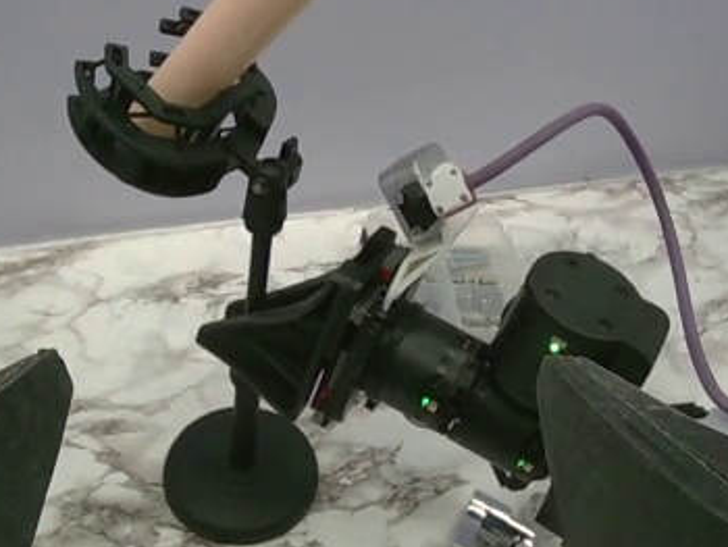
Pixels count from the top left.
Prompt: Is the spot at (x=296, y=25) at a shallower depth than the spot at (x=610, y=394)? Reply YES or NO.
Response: NO

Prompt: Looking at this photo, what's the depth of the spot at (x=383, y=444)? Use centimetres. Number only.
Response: 62.3

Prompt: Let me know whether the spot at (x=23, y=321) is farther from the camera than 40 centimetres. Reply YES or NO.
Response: YES

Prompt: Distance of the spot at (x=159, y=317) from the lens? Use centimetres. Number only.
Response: 69.2

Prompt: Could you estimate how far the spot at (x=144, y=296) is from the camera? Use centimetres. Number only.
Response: 70.7

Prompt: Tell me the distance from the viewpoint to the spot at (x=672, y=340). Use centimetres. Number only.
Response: 75.1

